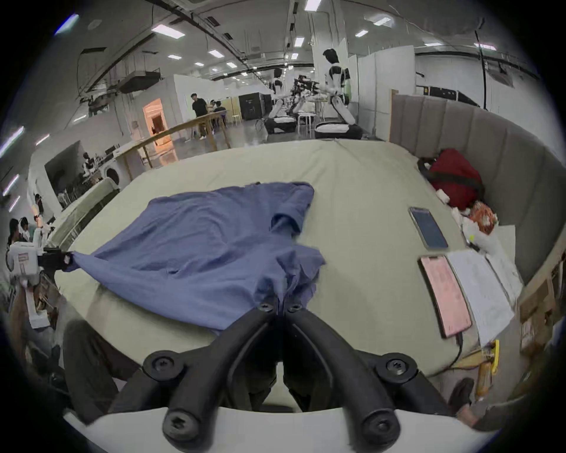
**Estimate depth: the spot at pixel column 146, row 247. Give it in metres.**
0.335 metres

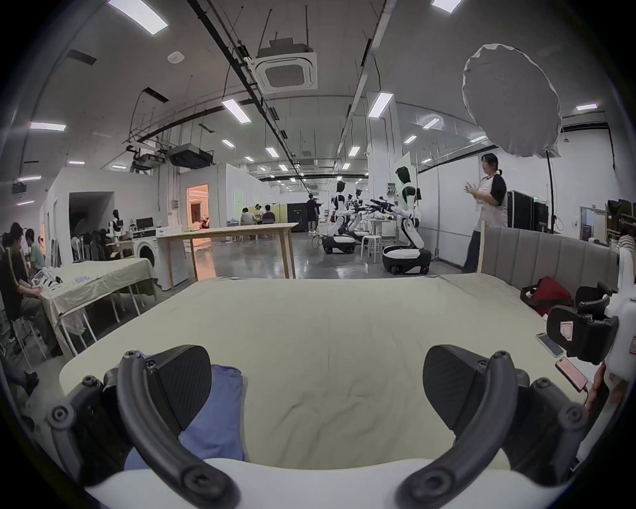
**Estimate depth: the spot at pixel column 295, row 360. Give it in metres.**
0.457 metres

